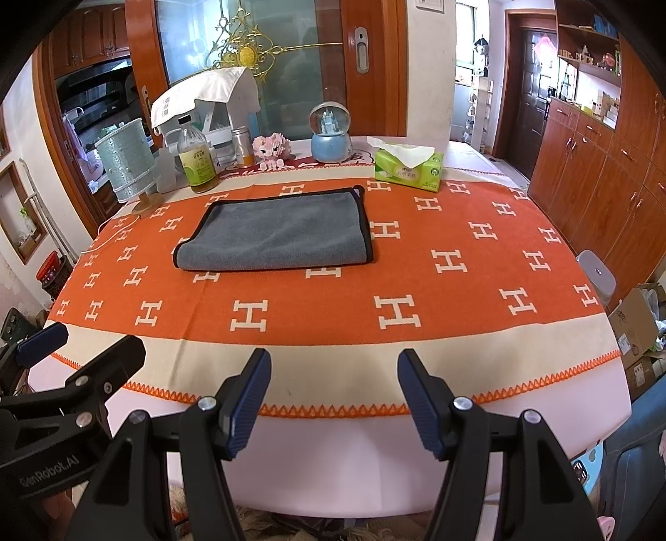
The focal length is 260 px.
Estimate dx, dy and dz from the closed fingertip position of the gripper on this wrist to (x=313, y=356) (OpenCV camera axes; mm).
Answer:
(-22, 36, 129)

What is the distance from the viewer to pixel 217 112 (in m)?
0.533

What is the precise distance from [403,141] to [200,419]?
2.758 feet

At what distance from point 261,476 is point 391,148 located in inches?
21.21

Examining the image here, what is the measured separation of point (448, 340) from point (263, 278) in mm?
244

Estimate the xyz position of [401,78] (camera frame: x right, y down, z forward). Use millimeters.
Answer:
(206, -636, 565)

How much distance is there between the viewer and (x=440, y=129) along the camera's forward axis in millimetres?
688

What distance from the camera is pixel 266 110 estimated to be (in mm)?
700

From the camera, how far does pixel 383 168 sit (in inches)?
18.23

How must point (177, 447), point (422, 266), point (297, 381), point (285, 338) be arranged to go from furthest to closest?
1. point (422, 266)
2. point (285, 338)
3. point (297, 381)
4. point (177, 447)

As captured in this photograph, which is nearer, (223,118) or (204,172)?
(204,172)

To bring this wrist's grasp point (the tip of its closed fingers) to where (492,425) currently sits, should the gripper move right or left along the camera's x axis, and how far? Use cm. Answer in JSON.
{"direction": "right", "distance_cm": 5.3}

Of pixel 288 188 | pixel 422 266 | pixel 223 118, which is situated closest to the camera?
pixel 422 266

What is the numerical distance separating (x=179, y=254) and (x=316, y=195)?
25.9 centimetres

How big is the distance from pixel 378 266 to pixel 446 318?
4.45 inches

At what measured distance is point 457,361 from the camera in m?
0.239

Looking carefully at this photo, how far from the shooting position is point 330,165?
1.857 feet

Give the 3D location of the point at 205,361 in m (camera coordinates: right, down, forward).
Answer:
(-0.148, 0.087, 0.257)

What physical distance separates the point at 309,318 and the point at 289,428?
124 mm

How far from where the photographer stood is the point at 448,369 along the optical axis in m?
0.235

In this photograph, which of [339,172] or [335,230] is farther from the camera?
[339,172]

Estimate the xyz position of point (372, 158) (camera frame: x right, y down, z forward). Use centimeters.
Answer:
(9.8, -32.2, 58.3)

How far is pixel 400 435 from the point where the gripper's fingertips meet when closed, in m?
0.135

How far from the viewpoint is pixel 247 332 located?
280 mm

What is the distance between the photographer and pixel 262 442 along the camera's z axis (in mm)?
201

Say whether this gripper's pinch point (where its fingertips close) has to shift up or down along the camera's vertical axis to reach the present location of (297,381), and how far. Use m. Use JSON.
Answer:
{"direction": "down", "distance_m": 0.059}
